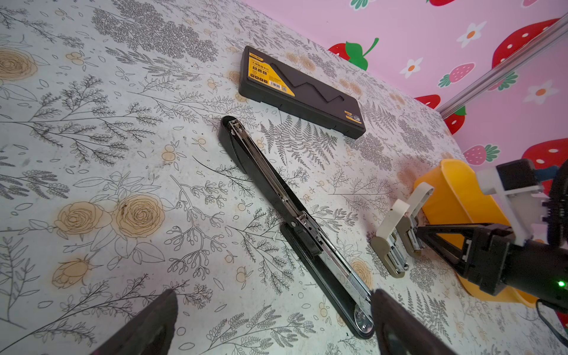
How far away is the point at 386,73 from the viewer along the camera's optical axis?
0.64 meters

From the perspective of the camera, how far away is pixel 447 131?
701 millimetres

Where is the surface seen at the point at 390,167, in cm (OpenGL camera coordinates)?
(24.0, 3.5, -41.5)

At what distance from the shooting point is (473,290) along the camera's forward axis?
1.100 ft

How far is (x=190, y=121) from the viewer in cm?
24.7

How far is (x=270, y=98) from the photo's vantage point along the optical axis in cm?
31.4

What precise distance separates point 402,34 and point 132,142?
2.310 ft

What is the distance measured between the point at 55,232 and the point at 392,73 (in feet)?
2.72

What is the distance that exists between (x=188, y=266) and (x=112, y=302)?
5.5 cm

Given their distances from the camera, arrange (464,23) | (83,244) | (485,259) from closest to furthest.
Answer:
1. (83,244)
2. (485,259)
3. (464,23)

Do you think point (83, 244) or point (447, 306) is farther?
point (447, 306)

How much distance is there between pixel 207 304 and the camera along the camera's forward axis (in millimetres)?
176

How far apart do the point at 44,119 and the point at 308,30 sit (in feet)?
1.84

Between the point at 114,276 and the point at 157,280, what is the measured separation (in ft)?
0.10

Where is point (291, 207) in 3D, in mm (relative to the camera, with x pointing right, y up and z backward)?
(18, -23, -229)

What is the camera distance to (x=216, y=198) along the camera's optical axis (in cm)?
22.0

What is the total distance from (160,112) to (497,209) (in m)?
0.62

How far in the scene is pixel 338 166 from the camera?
34.0 cm

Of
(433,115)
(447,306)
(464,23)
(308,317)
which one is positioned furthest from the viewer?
(433,115)

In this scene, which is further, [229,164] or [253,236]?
[229,164]

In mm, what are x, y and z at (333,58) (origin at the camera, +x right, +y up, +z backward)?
(154, 319, -530)

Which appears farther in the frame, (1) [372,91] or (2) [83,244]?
(1) [372,91]

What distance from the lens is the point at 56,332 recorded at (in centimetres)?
13.2
